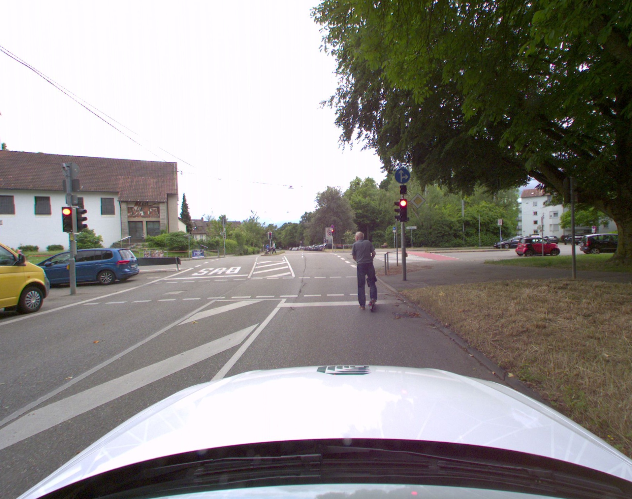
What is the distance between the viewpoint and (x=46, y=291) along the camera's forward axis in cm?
914

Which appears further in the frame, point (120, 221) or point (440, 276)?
point (120, 221)

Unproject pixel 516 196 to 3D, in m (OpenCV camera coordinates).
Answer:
(30.36, -7.88, 45.95)

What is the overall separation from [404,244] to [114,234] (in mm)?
38862

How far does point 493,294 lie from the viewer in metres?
6.63

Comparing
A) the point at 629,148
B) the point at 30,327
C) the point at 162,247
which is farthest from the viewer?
the point at 162,247

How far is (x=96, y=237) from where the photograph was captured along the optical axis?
1279 inches

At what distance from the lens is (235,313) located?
7.36 m

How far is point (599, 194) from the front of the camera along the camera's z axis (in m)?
11.6

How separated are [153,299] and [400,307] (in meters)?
7.22

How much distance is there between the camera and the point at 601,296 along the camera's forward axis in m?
5.69

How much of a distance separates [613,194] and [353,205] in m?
49.4

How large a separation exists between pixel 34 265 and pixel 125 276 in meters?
6.23

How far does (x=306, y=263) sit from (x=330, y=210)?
101ft

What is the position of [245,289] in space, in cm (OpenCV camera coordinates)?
(-234, 134, 1108)

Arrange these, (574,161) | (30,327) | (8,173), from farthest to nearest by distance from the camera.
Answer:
(8,173) > (574,161) > (30,327)

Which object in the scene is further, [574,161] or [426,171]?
[574,161]

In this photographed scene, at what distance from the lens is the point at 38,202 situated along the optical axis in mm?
41749

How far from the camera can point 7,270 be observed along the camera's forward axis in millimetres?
8022

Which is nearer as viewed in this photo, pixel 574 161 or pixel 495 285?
pixel 495 285

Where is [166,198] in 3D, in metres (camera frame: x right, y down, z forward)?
(-20.61, -7.07, 46.20)

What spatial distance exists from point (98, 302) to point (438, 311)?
9498mm

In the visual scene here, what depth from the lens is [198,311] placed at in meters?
7.79
